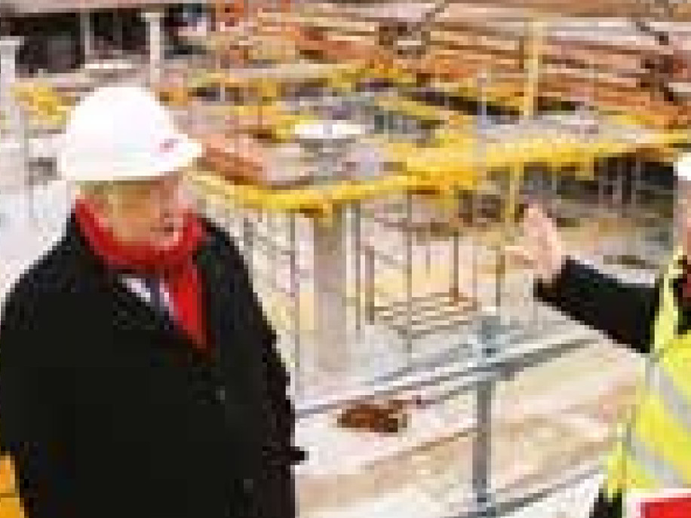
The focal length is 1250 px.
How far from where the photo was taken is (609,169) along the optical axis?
398 inches

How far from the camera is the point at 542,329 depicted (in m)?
5.14

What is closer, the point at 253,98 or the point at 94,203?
the point at 94,203

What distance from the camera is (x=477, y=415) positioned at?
388cm

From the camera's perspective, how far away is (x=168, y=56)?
48.7 feet

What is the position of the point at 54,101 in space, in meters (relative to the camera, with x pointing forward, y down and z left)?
(9.44, -1.21, 2.22)

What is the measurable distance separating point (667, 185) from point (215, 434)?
7.87m

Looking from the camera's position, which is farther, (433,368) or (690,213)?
(433,368)

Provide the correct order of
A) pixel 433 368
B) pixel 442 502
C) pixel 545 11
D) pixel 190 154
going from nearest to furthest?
pixel 190 154 → pixel 433 368 → pixel 442 502 → pixel 545 11

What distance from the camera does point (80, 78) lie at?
10.3 meters

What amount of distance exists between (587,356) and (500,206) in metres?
2.19

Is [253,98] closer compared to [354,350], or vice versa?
[354,350]

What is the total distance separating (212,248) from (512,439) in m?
4.28

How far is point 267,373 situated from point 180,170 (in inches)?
21.9

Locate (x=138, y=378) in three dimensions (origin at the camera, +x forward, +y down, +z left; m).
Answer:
(2.50, 0.24, 0.42)

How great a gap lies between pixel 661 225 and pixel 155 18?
4550 millimetres

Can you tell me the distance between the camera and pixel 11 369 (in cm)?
252

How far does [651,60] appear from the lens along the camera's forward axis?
8.56 m

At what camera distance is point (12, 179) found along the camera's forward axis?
9.39 metres

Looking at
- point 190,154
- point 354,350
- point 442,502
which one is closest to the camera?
point 190,154

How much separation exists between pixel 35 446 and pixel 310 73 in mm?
7524

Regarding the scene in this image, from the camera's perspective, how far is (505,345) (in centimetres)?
372

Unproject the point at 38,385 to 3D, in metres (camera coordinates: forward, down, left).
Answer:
(2.50, 0.26, 0.62)
